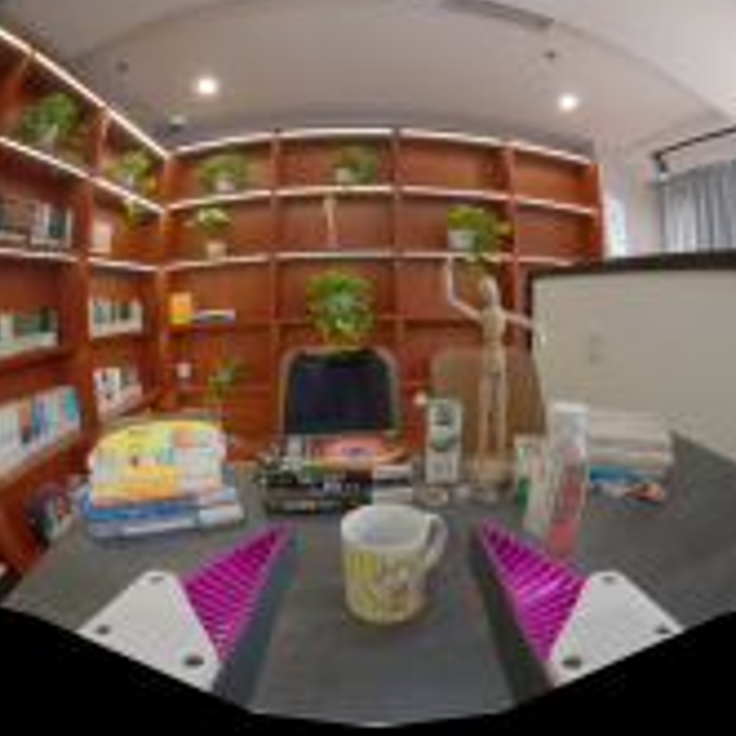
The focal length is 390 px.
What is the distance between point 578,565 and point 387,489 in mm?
281

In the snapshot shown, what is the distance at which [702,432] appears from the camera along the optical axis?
590mm

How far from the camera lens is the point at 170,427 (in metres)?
0.540

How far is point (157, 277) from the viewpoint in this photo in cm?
239.3

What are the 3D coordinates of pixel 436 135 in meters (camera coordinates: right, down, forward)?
(0.464, -1.620, 2.311)

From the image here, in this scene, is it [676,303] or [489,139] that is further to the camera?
[489,139]

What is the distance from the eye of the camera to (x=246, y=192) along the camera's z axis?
2.289m

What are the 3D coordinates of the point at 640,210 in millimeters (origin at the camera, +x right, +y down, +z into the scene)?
(2233, -1317, 2392)

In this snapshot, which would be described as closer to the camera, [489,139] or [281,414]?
[281,414]

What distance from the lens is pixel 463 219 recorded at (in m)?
2.352

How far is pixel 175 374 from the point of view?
264.0cm

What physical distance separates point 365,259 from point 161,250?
144.6 cm

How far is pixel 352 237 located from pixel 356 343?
28.80 inches

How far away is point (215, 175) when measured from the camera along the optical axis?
228.1 centimetres

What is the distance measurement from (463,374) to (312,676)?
1067mm

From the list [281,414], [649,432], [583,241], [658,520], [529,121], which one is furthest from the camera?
[583,241]

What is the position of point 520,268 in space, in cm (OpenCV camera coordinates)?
(107.9, -71.3, 253.7)

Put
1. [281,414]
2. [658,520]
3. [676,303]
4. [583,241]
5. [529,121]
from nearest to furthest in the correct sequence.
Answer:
1. [658,520]
2. [676,303]
3. [281,414]
4. [529,121]
5. [583,241]

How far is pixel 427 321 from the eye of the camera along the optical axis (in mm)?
2648

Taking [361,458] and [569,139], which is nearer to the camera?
[361,458]

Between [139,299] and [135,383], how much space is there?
61.8 cm

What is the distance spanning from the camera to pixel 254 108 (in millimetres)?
2097

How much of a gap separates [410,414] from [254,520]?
2209 mm
